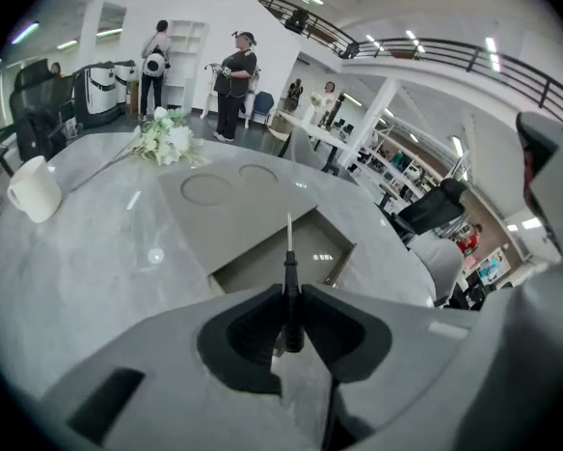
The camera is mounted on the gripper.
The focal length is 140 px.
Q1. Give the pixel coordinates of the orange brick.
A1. I don't see an orange brick.

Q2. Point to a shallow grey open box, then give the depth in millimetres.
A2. x=342, y=265, 231 mm

